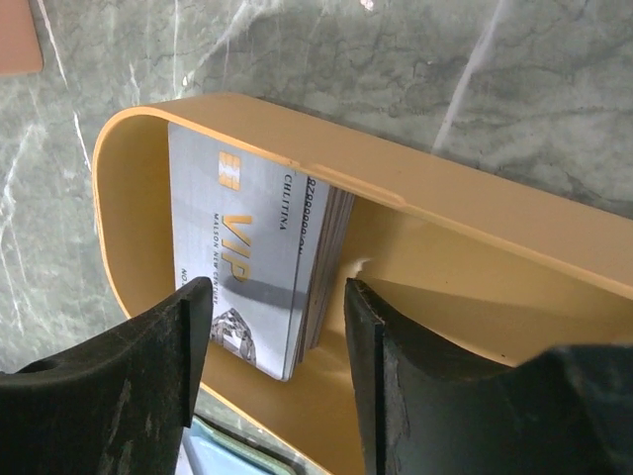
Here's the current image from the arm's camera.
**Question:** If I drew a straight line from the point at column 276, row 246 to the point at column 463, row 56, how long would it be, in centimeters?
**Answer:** approximately 7.2 cm

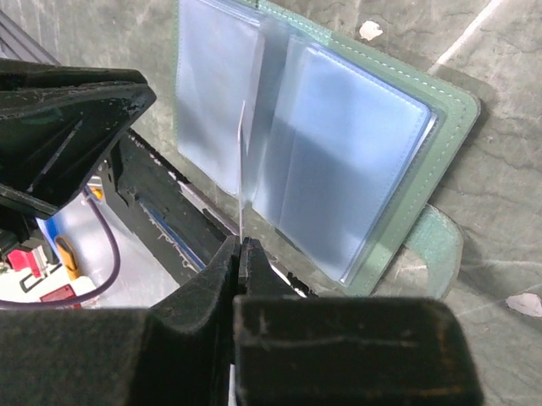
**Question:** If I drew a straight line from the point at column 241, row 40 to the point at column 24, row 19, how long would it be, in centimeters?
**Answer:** approximately 41.6 cm

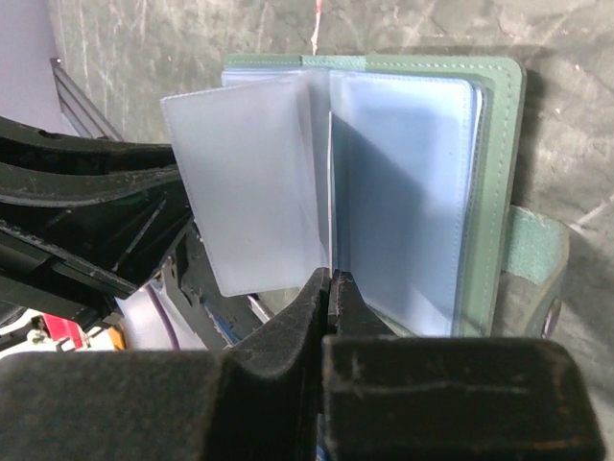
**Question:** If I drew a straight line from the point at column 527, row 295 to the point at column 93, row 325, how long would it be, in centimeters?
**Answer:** approximately 19.2 cm

